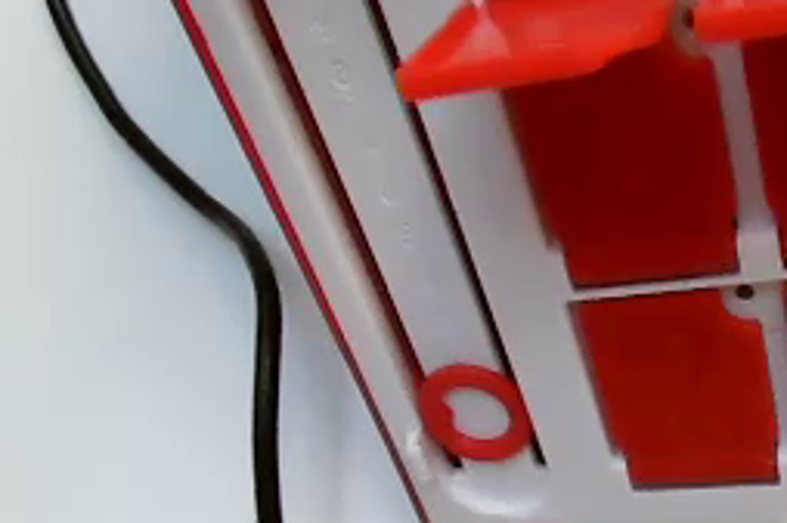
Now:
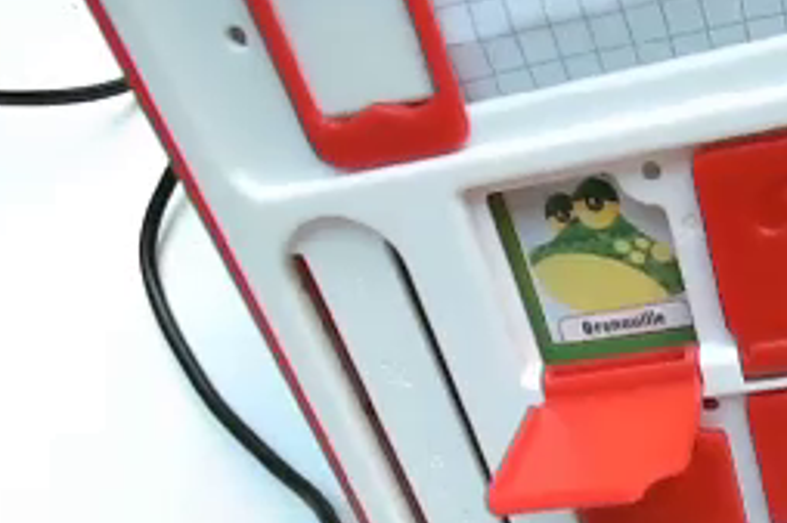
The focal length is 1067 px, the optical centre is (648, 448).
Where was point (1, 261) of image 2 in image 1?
out of view
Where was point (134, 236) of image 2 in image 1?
out of view
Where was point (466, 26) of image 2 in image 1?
out of view
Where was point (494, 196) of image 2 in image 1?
out of view
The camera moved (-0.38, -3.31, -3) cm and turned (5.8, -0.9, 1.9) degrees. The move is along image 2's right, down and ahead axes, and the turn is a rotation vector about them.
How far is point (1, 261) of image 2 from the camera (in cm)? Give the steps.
In image 1: out of view, so can't triangulate
Estimated depth ~ 31.7 cm
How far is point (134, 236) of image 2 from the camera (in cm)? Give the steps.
In image 1: out of view, so can't triangulate
Estimated depth ~ 30.7 cm
